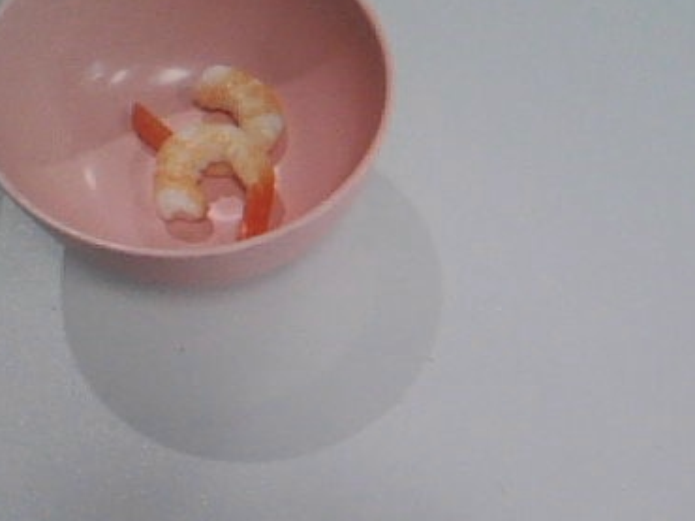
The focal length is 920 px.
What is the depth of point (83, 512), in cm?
30.3
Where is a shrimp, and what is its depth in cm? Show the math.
Pixel: (224, 87)
Edges: (201, 74), (283, 128)
Size in pixels = √((283 − 201)² + (128 − 74)²) = 98 px
Real size ≈ 3.7 cm
Depth = focal length × real size ÷ size in pixels = 920 × 3.7 ÷ 98 = 34.7 cm
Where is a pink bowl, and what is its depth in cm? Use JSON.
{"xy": [87, 40], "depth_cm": 32.9}
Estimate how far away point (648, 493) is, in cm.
31.6
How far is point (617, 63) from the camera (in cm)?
39.0
